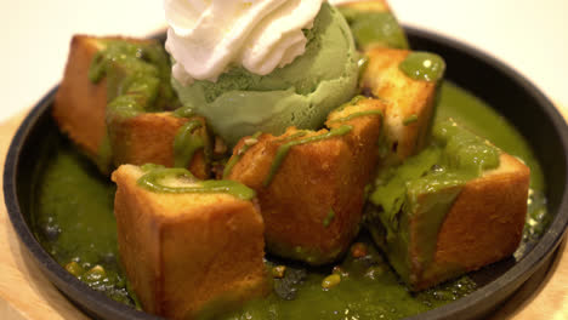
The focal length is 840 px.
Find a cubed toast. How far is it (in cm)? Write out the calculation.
Location: (313, 184)
Edges: (271, 251), (369, 100)
Size in pixels = √((369 − 271)² + (251 − 100)²) = 180 px
Actual size ≈ 5.3 cm
Distance = focal length × actual size / size in pixels = 840 × 5.3 / 180 = 24.7 cm
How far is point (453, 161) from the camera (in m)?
0.250
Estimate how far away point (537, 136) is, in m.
0.301
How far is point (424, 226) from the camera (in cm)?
23.8
